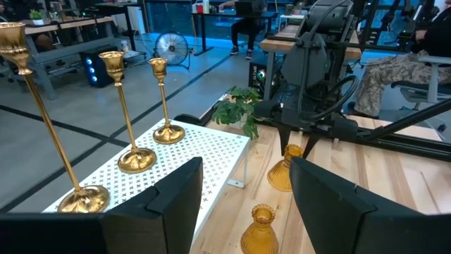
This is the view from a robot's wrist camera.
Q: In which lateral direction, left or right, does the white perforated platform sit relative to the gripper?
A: Left.
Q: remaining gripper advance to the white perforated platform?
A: ~35.2 cm.
